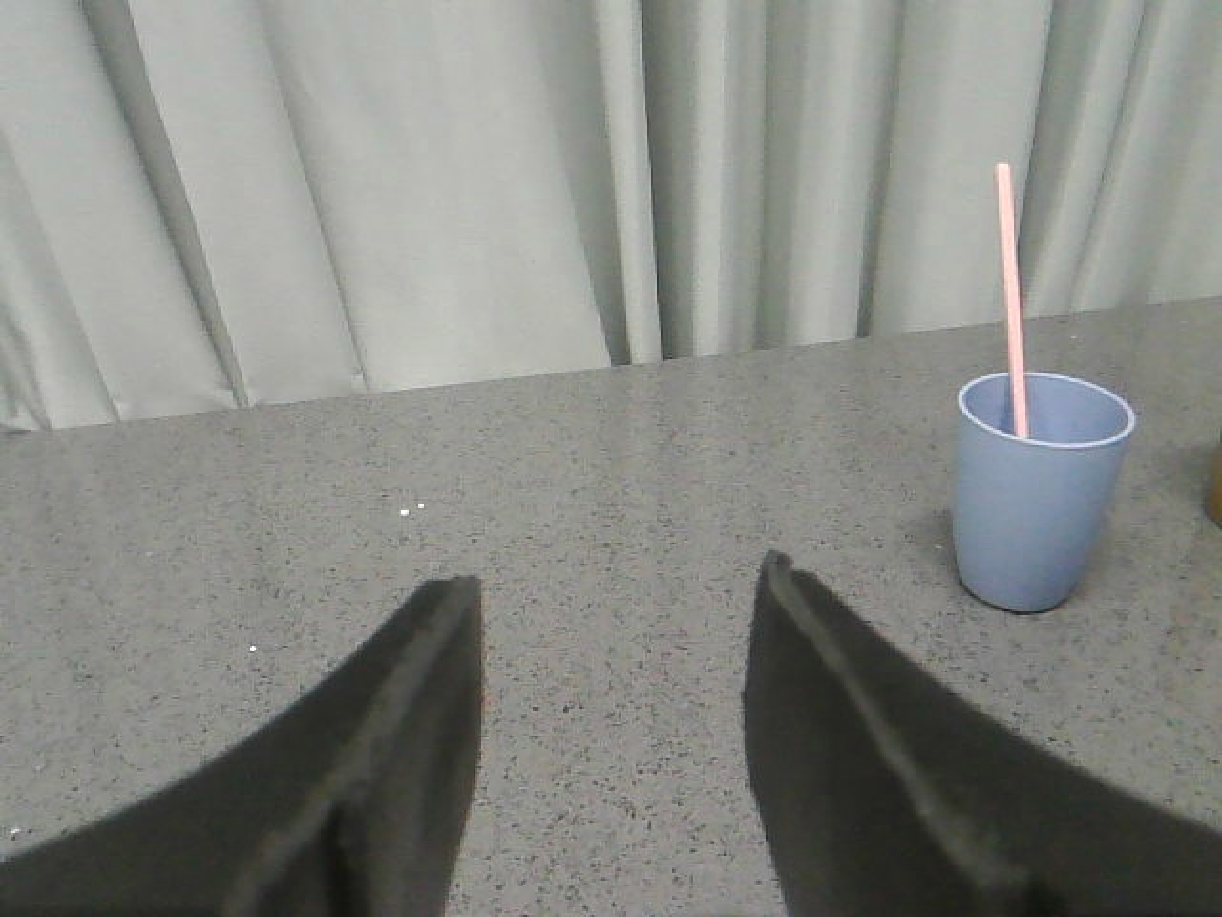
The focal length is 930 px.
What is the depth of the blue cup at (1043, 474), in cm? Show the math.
True size ≈ 12.0 cm
Edges: (1036, 611), (1049, 372)
Size in pixels = √((1049 − 1036)² + (611 − 372)²) = 239 px
Distance from the camera = focal length × true size / size in pixels = 930 × 12.0 / 239 = 46.7 cm
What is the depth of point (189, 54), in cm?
59.1
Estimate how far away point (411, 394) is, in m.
0.73
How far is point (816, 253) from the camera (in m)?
0.77
